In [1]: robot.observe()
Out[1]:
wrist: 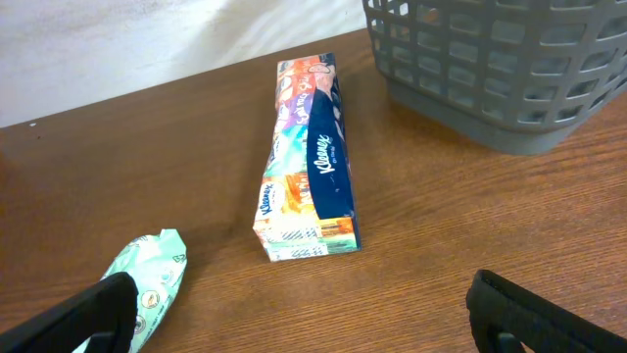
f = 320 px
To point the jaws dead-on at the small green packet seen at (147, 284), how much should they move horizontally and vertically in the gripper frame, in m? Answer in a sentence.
To line the gripper up with the small green packet seen at (147, 284), it should move 0.045 metres left and 0.008 metres up.

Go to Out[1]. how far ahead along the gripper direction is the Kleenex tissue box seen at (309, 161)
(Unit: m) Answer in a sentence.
Along the tool axis, the Kleenex tissue box seen at (309, 161) sits beyond the tool tip by 0.166 metres.

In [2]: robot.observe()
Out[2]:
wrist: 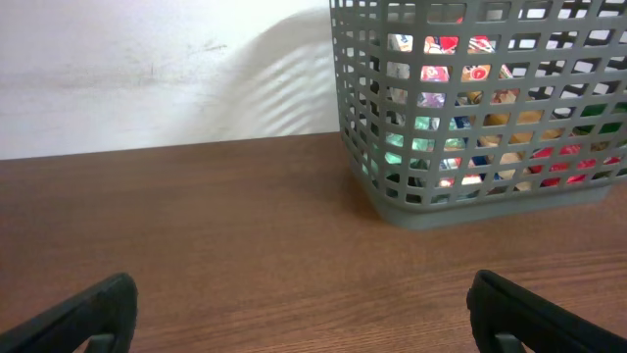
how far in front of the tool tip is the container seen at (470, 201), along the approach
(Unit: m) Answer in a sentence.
The approach depth from the fingertips to the container seen at (470, 201) is about 0.245 metres.

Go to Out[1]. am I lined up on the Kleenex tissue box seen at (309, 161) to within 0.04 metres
yep

